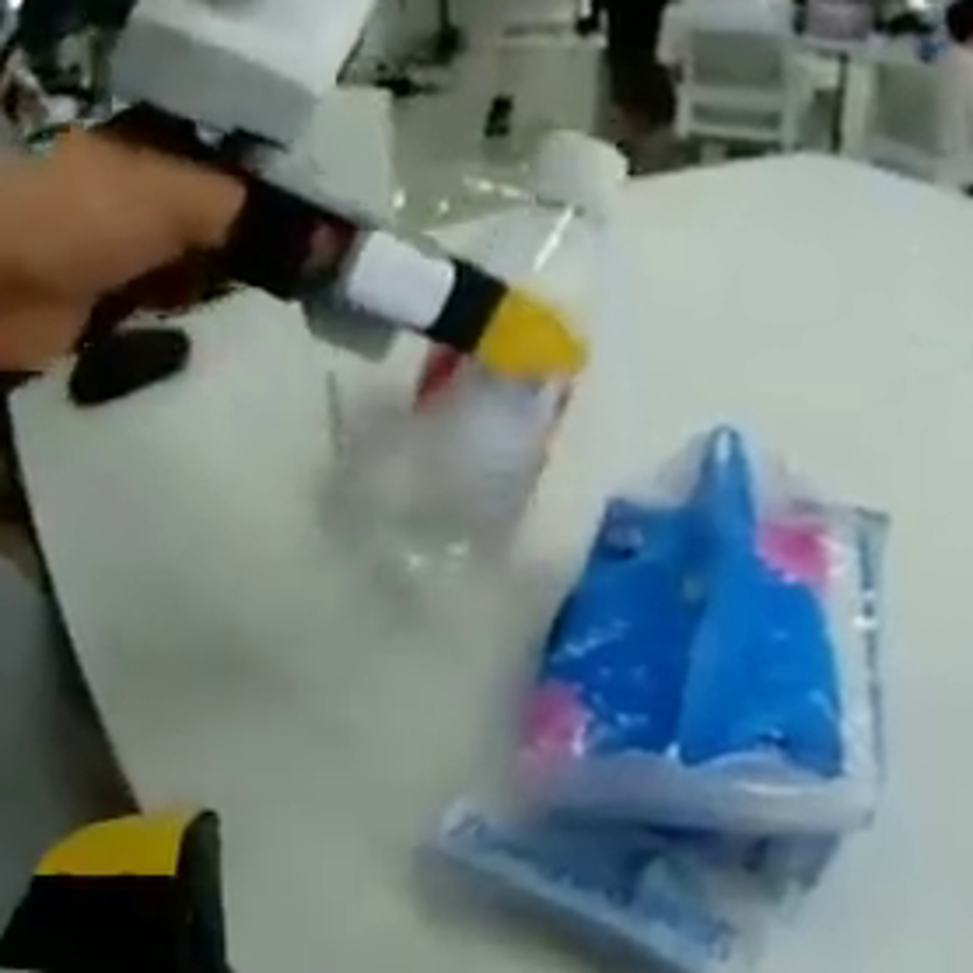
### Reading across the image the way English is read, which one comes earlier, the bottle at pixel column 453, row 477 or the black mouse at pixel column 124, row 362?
the black mouse

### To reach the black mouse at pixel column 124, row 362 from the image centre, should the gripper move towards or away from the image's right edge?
away from

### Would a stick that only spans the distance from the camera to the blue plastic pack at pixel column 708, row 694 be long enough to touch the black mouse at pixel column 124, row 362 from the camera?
no

